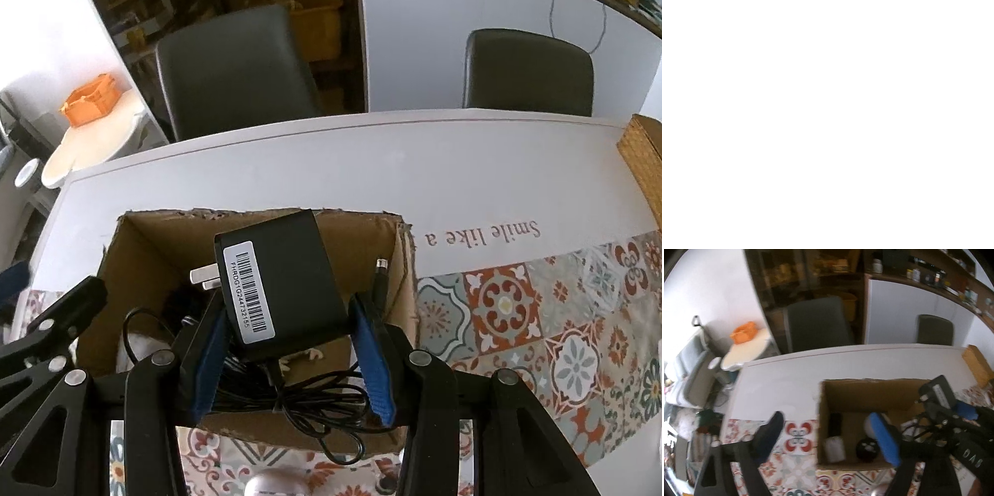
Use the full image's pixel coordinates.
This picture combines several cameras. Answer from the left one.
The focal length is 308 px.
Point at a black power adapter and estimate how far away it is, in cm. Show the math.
Location: (281, 278)
Edge pixels: (261, 223), (299, 351)
Size in pixels = √((299 − 261)² + (351 − 223)²) = 134 px
True size ≈ 4.9 cm
Depth = focal length × true size / size in pixels = 308 × 4.9 / 134 = 11.3 cm
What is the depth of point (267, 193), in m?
0.43
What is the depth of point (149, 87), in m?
1.04
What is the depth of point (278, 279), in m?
0.11
